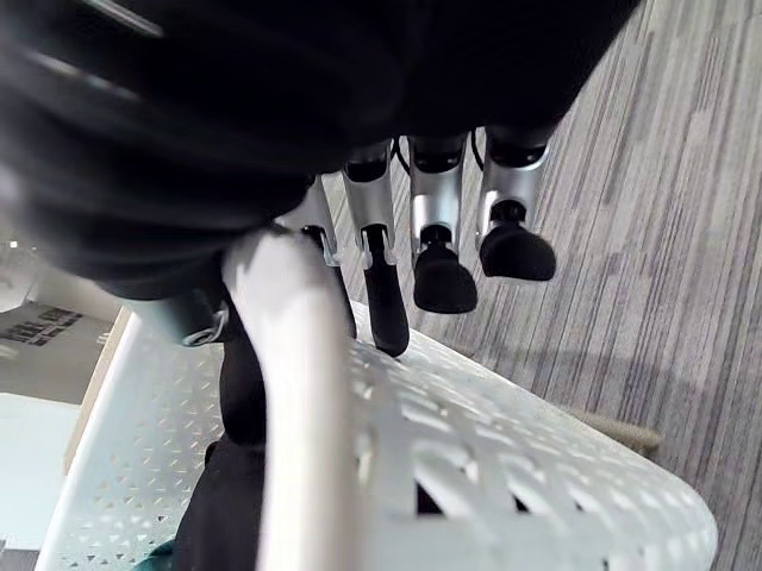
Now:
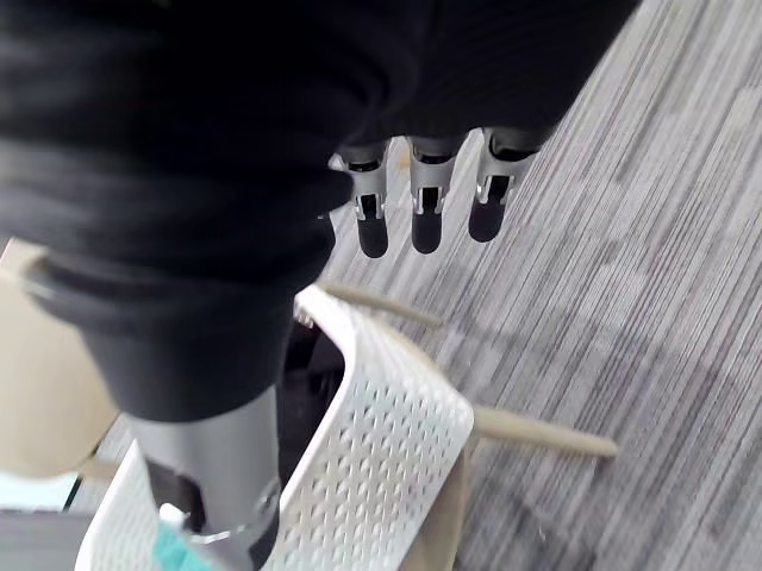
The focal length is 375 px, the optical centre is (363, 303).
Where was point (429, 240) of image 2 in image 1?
moved
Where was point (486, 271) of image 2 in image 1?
[505, 300]
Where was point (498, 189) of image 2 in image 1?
moved
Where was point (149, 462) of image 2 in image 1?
moved
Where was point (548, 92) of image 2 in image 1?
on the gripper
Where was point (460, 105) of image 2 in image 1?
on the gripper
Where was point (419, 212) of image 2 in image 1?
moved
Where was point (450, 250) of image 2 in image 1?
hidden
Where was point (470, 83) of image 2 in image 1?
on the gripper
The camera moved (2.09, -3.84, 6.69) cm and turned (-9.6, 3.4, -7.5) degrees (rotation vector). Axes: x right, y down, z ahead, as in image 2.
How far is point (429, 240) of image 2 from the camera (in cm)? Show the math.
In image 1: it moved, so can't triangulate
Estimated depth ≈ 18.9 cm
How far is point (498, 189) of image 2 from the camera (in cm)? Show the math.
In image 1: it moved, so can't triangulate
Estimated depth ≈ 15.0 cm
